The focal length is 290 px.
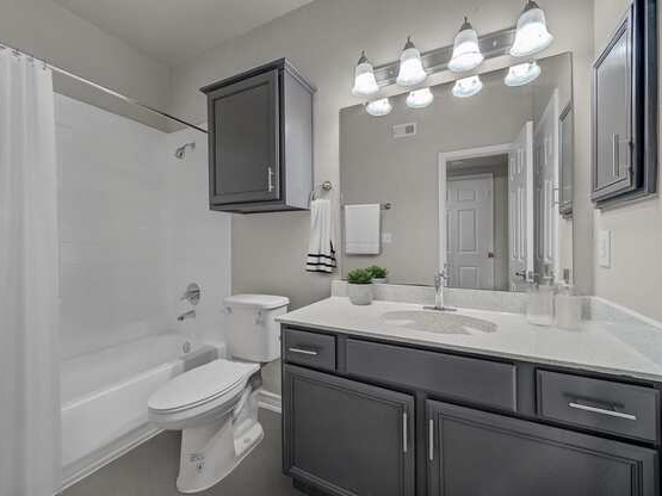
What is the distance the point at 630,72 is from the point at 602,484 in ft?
3.92

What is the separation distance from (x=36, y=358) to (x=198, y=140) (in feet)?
5.78

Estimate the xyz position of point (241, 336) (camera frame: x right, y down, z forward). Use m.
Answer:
(-0.57, 0.57, 1.89)

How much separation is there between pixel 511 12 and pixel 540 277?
4.10ft

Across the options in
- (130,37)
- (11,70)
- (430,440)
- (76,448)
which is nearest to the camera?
(430,440)

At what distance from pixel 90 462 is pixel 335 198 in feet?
6.22

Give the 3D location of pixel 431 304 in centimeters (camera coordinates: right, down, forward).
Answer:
(53, 30, 154)

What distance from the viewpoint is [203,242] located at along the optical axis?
242 cm

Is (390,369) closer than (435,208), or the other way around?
(390,369)

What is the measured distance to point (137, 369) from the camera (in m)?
2.15

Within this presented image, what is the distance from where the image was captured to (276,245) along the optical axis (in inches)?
81.7

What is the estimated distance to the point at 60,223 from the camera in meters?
1.94

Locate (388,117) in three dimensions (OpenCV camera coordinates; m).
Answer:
(0.33, -0.74, 1.66)

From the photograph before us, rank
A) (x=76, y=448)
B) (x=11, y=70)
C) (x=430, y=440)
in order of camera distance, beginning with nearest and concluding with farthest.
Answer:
(x=430, y=440) < (x=11, y=70) < (x=76, y=448)

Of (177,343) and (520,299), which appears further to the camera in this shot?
(177,343)

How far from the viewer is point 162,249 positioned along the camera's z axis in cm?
259

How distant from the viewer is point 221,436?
5.04 ft

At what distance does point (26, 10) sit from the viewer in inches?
70.7

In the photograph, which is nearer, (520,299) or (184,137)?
(520,299)

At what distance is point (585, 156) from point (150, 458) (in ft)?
8.54

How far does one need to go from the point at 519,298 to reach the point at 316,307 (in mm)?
976

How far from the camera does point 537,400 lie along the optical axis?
2.79 feet

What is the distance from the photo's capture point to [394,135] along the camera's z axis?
1.65 metres
